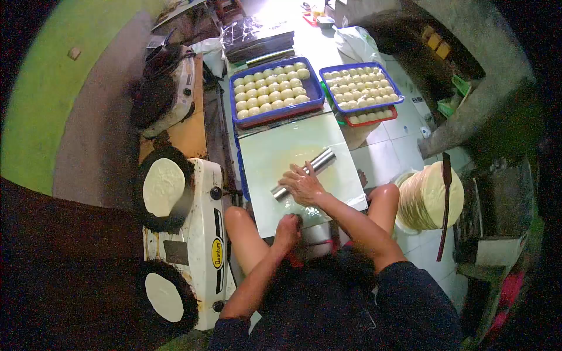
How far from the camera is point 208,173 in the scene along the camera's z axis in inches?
24.90

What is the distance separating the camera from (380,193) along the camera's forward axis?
0.577m

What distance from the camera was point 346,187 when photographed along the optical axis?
1.967 feet

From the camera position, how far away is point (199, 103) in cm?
84.2

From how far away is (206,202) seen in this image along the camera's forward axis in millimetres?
604

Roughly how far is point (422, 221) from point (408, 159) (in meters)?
0.709

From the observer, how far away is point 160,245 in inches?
22.55

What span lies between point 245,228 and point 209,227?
0.427ft

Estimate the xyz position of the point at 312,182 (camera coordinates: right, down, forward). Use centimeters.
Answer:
(11.3, 2.0, 54.9)

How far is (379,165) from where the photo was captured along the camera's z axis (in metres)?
1.045

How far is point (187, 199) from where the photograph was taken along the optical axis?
0.590m

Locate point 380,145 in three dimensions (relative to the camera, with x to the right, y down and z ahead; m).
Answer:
(0.708, -0.201, 1.058)

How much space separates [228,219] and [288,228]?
0.777ft

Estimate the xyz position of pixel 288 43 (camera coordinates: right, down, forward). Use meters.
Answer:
(0.063, -0.654, 0.711)

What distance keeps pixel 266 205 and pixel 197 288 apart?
1.336 ft

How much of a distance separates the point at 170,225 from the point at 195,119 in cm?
52.1

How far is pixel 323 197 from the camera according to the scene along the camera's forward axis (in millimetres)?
492

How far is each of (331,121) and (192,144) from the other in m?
0.624
